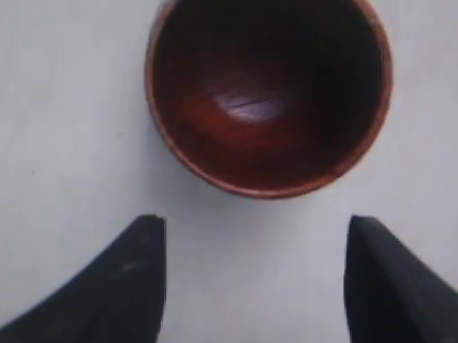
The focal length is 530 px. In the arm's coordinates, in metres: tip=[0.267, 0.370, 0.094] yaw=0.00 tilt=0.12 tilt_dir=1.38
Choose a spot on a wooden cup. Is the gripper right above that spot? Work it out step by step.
Wooden cup: pixel (268, 75)
Spot straight below the gripper: (254, 193)
Error right in the picture ≈ 0.006 m
Error up in the picture ≈ 0.026 m
Picture right, in the arm's axes = (cos(yaw), sin(yaw)) = (cos(0.00), sin(0.00)) = (1.000, 0.000)
Picture up, in the arm's axes = (-sin(yaw), cos(yaw)) = (0.000, 1.000)
Move = error right · picture right + error up · picture up = 0.006 · (1.000, 0.000) + 0.026 · (0.000, 1.000) = (0.006, 0.026) m
New position = tip + move = (0.267, 0.370) + (0.006, 0.026) = (0.273, 0.396) m
Distance to move = √(0.006² + 0.026²) = 0.027 m
Lined up (within 0.02 m)? 0.027 ≥ 0.02, so no
